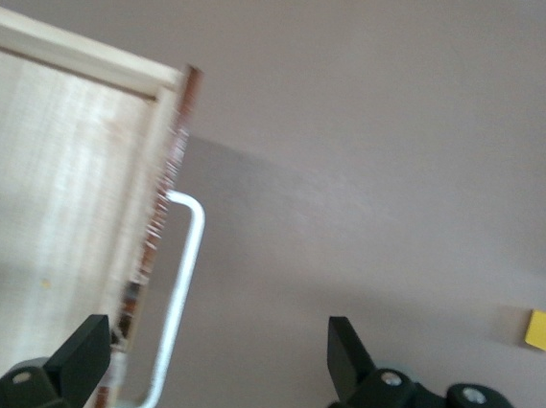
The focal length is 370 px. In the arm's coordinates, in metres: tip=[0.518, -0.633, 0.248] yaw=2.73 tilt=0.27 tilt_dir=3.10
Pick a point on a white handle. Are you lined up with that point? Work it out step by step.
White handle: pixel (156, 378)
Where the gripper would land: (175, 254)
Offset right in the picture ≈ -0.026 m
Offset up in the picture ≈ -0.071 m
Picture right, in the arm's axes = (cos(yaw), sin(yaw)) = (cos(2.73), sin(2.73)) = (-0.916, 0.400)
Picture up, in the arm's axes = (-sin(yaw), cos(yaw)) = (-0.400, -0.916)
Move = offset right × picture right + offset up × picture up = -0.026 × (-0.916, 0.400) + (-0.071) × (-0.400, -0.916) = (0.052, 0.055) m
New position = tip + move = (0.518, -0.633) + (0.052, 0.055) = (0.570, -0.578) m
Length of the move = √(0.052² + 0.055²) = 0.076 m
Lined up (within 0.02 m)? 0.076 ≥ 0.02, so no
